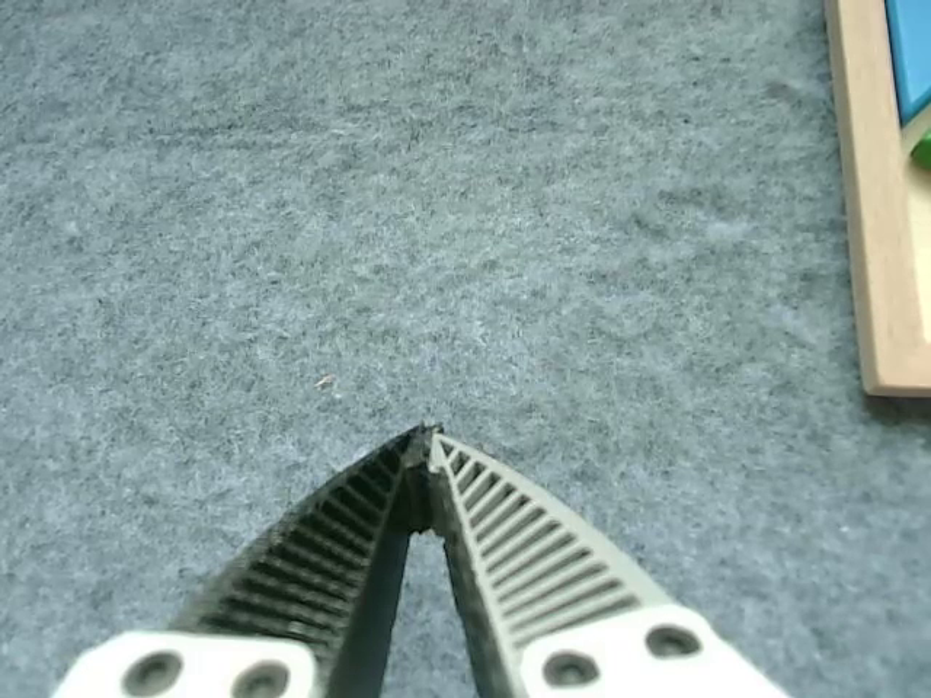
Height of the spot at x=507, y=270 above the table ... 0.0 centimeters
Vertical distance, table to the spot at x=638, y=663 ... 7.3 centimeters
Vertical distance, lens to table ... 15.3 centimeters
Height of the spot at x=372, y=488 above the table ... 4.5 centimeters
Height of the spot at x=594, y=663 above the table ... 7.3 centimeters
